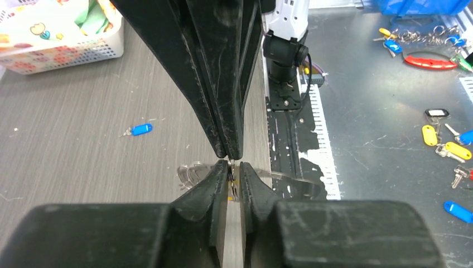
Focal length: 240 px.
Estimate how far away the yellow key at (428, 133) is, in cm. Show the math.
True size ≈ 4.7 cm
Endpoints: (427, 125), (432, 146)
Apparent size = √((432 − 427)² + (146 − 125)²) = 22 px
Distance from the camera = focal length × true size / apparent size = 240 × 4.7 / 22 = 51.3 cm
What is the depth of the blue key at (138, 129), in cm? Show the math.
True size ≈ 4.8 cm
Endpoints: (131, 132), (152, 126)
Apparent size = √((152 − 131)² + (132 − 126)²) = 22 px
Distance from the camera = focal length × true size / apparent size = 240 × 4.8 / 22 = 52.4 cm
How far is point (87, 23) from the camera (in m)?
0.601
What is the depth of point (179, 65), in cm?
9.6
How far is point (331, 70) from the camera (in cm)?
60.4
